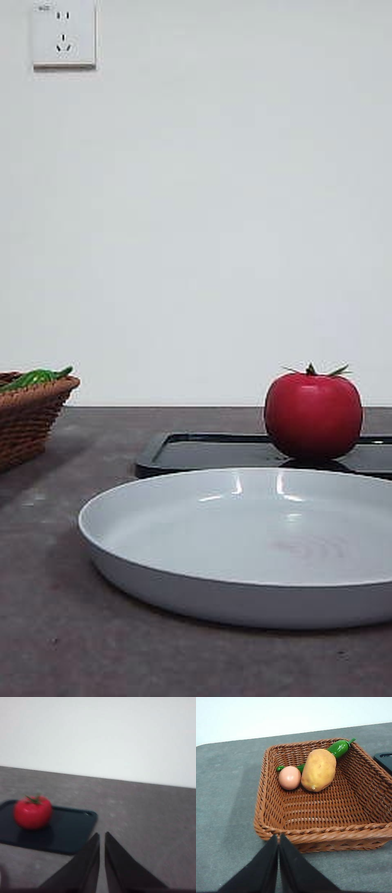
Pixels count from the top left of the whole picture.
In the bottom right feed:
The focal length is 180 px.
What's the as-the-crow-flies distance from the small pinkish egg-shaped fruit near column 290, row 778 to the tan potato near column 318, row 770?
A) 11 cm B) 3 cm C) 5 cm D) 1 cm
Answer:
C
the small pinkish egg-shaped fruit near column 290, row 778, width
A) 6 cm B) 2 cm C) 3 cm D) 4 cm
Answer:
D
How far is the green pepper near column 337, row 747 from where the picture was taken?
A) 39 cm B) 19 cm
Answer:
A
